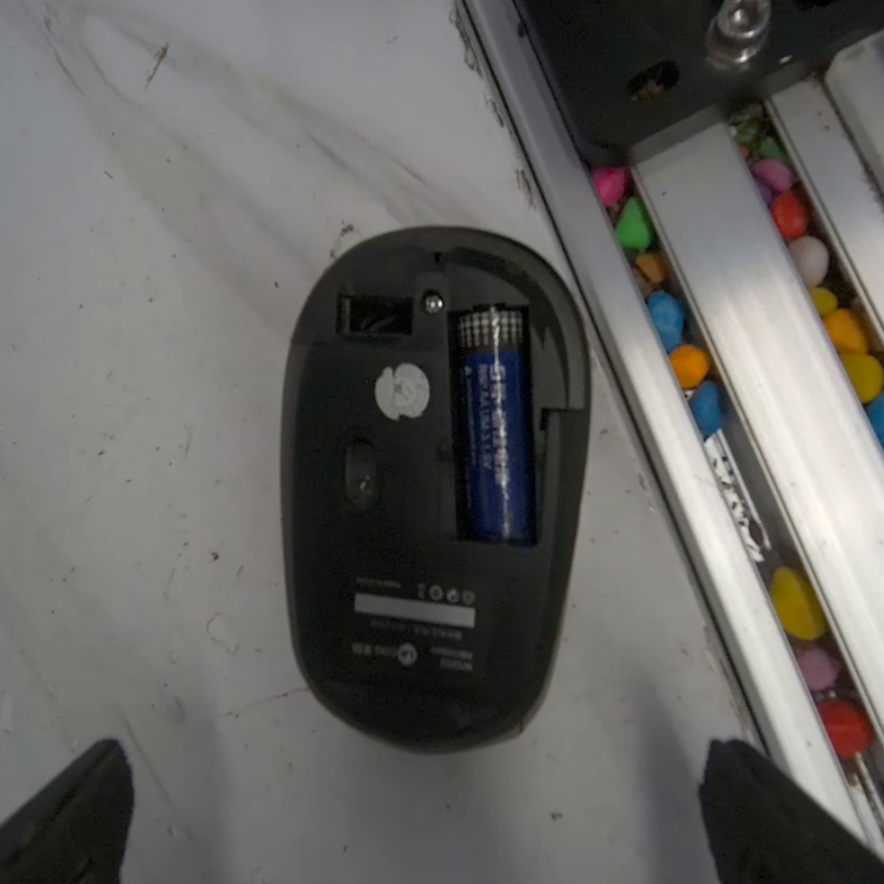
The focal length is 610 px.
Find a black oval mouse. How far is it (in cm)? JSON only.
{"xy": [434, 398], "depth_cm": 11.3}
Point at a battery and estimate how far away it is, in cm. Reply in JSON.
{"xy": [494, 458], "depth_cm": 11.1}
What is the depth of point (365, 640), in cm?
11.7
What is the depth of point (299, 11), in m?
0.166
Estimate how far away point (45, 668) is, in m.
0.169
